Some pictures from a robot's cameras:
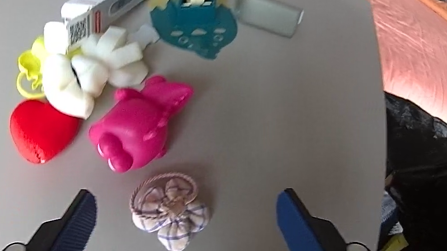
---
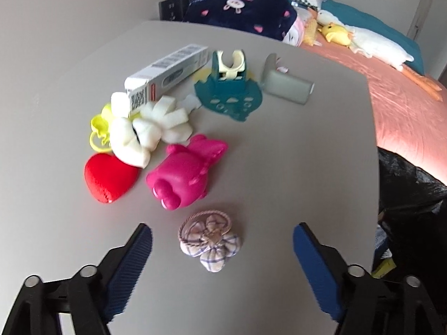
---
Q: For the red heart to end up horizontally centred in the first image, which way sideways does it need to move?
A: Right.
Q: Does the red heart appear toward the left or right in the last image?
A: Left.
